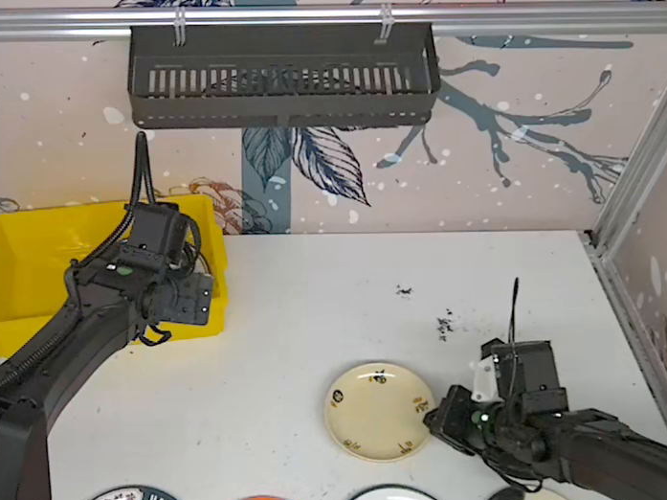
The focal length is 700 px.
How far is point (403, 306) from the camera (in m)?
1.165
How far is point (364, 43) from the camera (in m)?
0.970
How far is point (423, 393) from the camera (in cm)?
97.4
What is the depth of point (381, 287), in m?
1.189
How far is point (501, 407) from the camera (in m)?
0.810
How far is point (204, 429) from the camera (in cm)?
100.3
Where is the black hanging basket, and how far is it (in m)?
(176, 82), 0.968 m
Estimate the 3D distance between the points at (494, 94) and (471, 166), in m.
0.139
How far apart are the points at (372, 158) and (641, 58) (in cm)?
41.4
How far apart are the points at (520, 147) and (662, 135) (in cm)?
21.1
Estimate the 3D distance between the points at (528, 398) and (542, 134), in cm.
57.5
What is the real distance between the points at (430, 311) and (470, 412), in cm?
33.4
